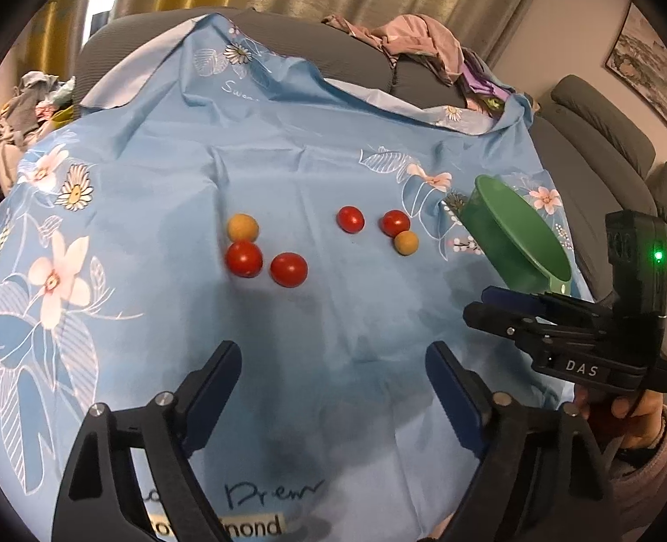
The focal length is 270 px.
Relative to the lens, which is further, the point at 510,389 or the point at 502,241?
the point at 502,241

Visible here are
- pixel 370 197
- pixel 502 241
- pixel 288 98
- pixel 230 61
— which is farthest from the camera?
pixel 288 98

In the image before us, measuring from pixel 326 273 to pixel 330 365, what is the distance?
0.273ft

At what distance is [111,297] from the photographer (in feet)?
0.482

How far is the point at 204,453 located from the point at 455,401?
0.137m

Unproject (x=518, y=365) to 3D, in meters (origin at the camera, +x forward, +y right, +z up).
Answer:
(0.221, 0.198, -0.101)

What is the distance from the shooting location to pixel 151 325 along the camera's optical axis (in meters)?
0.151

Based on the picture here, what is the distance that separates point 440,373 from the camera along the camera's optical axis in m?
0.096

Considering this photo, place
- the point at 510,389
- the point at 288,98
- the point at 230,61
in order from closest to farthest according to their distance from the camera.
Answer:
the point at 510,389 < the point at 230,61 < the point at 288,98

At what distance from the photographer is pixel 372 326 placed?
214 millimetres

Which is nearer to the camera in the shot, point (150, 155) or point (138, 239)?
point (138, 239)

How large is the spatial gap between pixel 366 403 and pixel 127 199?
0.875 feet

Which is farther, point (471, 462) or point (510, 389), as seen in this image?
point (510, 389)

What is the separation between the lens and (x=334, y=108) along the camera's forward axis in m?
0.518

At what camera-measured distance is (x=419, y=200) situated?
33.9 centimetres

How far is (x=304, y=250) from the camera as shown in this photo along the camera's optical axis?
241 mm

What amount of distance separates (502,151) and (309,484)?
3.046 feet

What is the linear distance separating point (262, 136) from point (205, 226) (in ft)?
0.555

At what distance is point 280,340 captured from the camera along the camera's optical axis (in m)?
0.180

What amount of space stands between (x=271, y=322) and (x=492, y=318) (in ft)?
0.513

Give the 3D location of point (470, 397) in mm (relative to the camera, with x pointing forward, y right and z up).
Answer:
(72, 45, -41)

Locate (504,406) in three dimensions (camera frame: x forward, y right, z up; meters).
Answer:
(0.063, 0.054, -0.043)

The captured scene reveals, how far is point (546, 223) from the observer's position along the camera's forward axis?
13.53 inches
